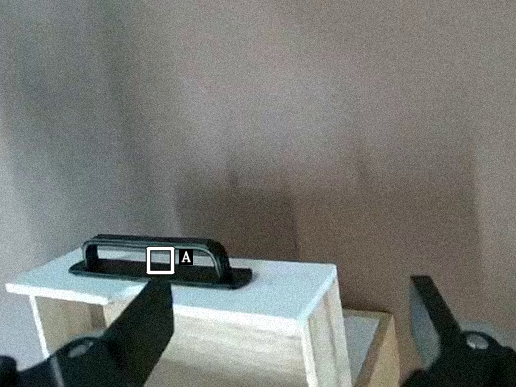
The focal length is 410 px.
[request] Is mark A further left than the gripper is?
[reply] Yes.
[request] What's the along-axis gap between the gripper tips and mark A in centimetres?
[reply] 21.1 cm.
